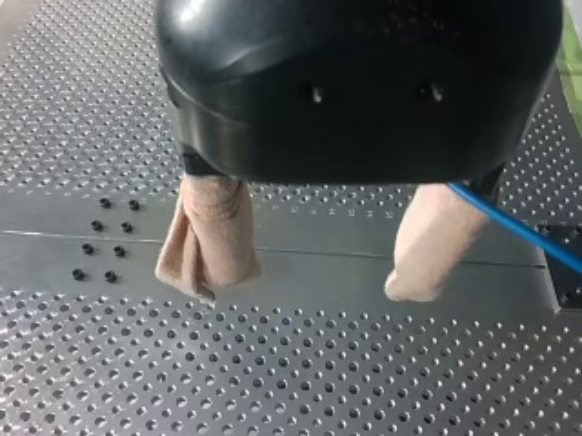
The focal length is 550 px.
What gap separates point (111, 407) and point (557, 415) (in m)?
0.358

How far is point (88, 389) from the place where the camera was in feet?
1.473

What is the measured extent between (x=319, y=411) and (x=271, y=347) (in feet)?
0.226

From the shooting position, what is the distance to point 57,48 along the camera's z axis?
75.5cm

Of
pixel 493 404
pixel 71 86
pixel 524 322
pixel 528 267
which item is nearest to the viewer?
pixel 493 404

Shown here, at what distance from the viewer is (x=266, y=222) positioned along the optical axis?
0.567 meters

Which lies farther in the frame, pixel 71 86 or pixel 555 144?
pixel 71 86

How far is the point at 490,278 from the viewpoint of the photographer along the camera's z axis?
0.527 m

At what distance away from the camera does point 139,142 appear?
2.100 feet

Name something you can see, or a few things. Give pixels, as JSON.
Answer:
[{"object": "cable", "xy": [559, 249]}]

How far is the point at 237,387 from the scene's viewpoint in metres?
0.452

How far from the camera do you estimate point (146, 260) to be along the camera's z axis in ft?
1.747

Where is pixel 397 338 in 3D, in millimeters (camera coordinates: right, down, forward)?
(94, 107, 483)

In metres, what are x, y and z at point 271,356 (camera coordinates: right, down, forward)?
(-0.016, 0.119, 0.470)

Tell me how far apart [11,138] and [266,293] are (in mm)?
359

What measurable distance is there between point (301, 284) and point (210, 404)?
0.137 m

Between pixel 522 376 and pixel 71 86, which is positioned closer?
pixel 522 376

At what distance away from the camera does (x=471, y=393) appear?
0.452 meters
